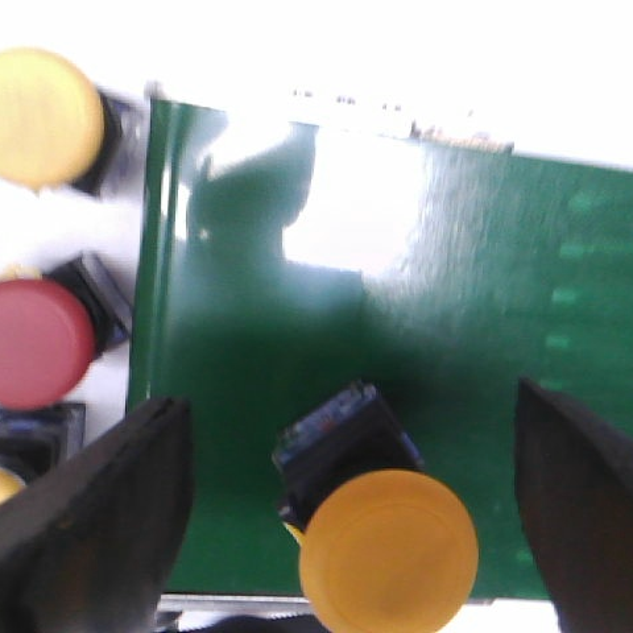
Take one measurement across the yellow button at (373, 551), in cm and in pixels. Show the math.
True size ≈ 3.7 cm
Edges: (301, 551), (478, 551)
Apparent size = 478 − 301 = 177 px
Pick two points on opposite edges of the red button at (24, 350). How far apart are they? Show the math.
True size ≈ 3.7 cm
Edges: (24, 280), (24, 409)
Apparent size = 409 − 280 = 129 px
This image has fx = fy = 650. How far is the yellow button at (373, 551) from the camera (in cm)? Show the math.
Distance = focal length × true size ÷ apparent size = 650 × 3.7 ÷ 177 = 13.6 cm
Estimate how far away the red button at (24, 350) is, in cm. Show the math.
Distance = focal length × true size ÷ apparent size = 650 × 3.7 ÷ 129 = 18.6 cm
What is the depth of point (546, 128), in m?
0.278
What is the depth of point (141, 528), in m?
0.094
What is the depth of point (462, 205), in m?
0.205
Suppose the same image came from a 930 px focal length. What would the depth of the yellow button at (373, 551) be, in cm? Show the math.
Distance = focal length × true size ÷ apparent size = 930 × 3.7 ÷ 177 = 19.4 cm
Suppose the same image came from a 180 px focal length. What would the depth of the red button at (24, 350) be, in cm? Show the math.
Distance = focal length × true size ÷ apparent size = 180 × 3.7 ÷ 129 = 5.2 cm
